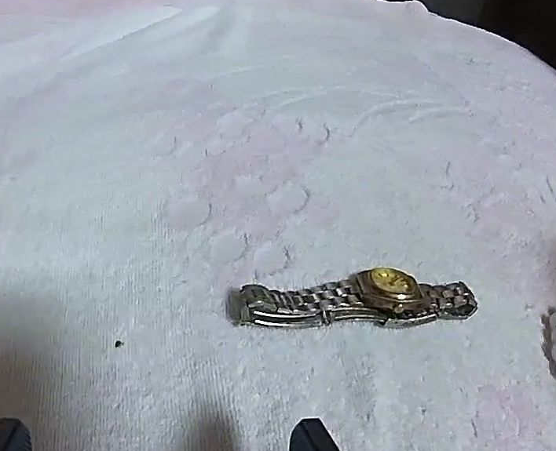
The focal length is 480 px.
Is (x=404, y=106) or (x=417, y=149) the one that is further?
(x=404, y=106)

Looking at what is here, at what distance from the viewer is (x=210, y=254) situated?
20.7 cm

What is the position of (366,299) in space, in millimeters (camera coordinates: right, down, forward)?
(37, 29, 195)

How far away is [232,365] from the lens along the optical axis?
0.171 m

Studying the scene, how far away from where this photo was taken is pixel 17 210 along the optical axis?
0.683 feet

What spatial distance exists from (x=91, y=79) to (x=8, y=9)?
7.07 inches

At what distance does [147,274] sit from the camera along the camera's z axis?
0.194m

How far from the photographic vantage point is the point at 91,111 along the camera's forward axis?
0.911 ft

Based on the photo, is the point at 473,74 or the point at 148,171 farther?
the point at 473,74

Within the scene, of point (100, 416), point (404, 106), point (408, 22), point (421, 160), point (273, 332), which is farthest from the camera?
point (408, 22)

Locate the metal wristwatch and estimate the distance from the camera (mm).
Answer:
(354, 299), 197 mm

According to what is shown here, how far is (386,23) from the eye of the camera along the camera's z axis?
0.508 m

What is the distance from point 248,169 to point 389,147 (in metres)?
0.097

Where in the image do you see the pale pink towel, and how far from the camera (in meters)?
[79, 142], 0.252 meters

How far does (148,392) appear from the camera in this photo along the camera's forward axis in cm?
15.7

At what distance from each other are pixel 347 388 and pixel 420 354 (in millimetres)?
38

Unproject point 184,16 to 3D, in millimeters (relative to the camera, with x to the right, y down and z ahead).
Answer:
(-78, -204, 430)

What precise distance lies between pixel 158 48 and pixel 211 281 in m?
0.242

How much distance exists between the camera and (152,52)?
353 mm
